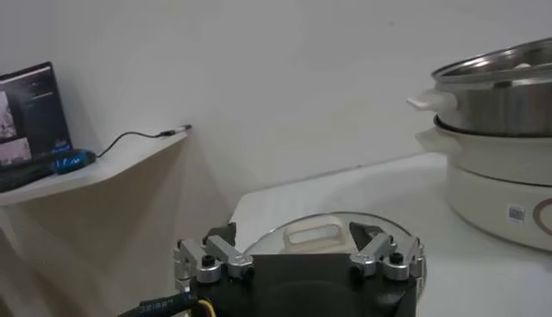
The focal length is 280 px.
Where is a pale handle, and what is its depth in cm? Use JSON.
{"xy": [434, 100], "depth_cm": 37.2}
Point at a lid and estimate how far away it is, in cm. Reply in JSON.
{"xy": [489, 63], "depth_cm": 47.0}
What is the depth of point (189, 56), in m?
0.70
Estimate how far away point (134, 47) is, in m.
0.71
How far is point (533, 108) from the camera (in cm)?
28.1
